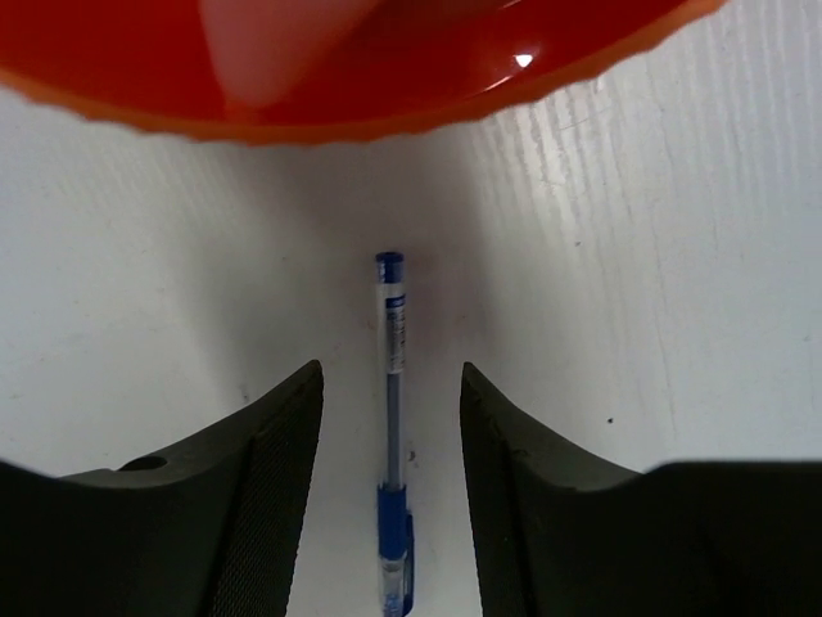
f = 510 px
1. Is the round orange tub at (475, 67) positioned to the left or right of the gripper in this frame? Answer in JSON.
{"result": "right"}
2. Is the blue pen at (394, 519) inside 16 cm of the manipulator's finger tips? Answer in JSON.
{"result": true}
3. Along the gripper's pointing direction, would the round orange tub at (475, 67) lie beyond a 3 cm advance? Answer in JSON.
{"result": true}
